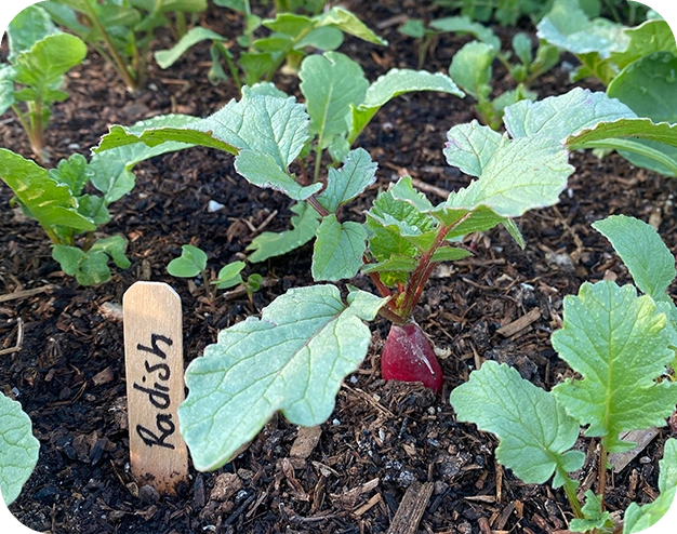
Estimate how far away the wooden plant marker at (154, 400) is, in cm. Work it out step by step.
Edges: (151, 281), (159, 493)
Physical size parallel to the image plane ≈ 6.8 cm
Size in pixels = sqrt((159 - 151)^2 + (493 - 281)^2) = 212 px
Focal length ≈ 580 px
Distance = focal length * physical size / size in pixels = 580 * 6.8 / 212 = 18.6 cm
